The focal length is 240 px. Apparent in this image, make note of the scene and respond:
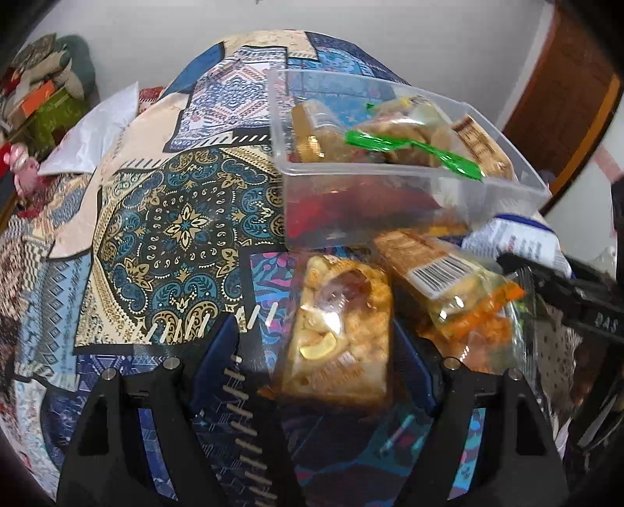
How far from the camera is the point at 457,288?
7.7 centimetres

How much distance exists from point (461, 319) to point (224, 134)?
252mm

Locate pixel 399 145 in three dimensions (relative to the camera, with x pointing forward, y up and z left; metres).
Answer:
(0.111, 0.056, -0.046)

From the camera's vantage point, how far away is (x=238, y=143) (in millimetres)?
210

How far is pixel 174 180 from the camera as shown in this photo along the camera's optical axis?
0.179 meters

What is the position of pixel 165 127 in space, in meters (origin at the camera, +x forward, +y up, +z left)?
(0.245, 0.166, 0.196)

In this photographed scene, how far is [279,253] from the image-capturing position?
0.151 meters

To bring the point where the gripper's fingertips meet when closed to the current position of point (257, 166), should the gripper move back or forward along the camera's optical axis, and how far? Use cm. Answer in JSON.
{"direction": "forward", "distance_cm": 6.4}

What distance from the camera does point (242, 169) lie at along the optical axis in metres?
0.190

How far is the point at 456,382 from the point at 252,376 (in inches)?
3.70

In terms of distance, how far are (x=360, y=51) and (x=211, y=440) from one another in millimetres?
743

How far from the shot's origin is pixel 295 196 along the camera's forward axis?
11.0cm

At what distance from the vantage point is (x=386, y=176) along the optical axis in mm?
105

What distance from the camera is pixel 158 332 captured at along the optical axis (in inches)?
4.60

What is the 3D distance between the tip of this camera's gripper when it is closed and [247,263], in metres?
0.051

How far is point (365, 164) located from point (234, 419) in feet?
0.457

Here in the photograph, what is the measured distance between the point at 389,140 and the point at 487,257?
10.0 centimetres

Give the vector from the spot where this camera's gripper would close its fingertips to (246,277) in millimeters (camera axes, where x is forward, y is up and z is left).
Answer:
(9, 20, 39)

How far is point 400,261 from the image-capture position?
108 mm

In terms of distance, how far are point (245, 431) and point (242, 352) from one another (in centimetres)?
4.3

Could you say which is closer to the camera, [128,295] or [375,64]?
[128,295]

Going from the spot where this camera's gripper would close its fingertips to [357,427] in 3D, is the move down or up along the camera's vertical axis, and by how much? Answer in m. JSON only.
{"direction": "down", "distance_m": 0.055}

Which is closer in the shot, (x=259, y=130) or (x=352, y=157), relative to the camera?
(x=352, y=157)

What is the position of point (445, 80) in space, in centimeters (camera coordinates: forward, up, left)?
(113.2, 116.6, -90.7)

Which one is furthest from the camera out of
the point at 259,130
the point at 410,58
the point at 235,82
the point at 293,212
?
the point at 410,58

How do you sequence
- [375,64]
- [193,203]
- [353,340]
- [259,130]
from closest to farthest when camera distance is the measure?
[353,340] → [193,203] → [259,130] → [375,64]

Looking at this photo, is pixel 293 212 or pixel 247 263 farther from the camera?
pixel 247 263
